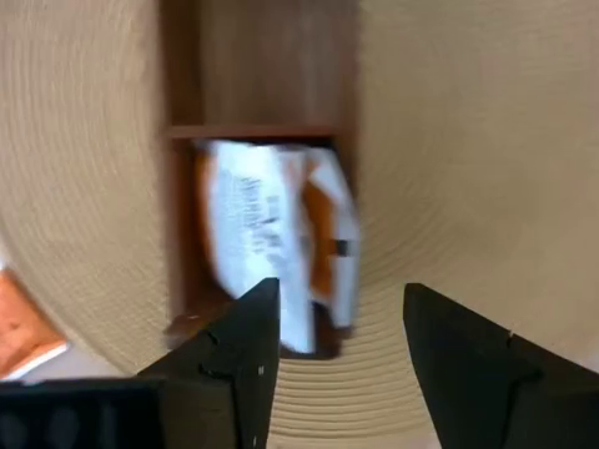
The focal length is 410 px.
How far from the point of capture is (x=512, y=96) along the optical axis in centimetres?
17.6

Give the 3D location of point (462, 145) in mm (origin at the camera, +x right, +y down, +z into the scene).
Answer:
(75, -37, 184)

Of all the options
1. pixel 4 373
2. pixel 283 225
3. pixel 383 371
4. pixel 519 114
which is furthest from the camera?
pixel 4 373

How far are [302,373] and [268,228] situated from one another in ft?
0.414

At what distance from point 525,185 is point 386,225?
0.218 ft

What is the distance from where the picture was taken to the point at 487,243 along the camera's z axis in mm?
192

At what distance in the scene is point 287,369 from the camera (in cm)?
22.5

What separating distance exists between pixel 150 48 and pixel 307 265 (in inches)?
5.45

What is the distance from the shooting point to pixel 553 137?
6.98 inches

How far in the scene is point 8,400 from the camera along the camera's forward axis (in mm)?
36

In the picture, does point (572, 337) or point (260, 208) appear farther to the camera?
point (572, 337)

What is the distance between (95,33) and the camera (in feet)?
0.651

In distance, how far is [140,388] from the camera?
0.036 metres

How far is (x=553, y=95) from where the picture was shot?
0.174m

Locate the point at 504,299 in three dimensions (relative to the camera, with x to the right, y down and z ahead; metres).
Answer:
(0.102, 0.038, 0.197)

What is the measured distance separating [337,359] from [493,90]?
15.4cm

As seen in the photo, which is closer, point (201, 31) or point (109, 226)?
point (201, 31)

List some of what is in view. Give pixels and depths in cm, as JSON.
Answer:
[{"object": "orange sachet", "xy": [270, 243], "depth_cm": 13.0}, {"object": "brown box", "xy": [261, 69], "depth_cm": 18.9}]
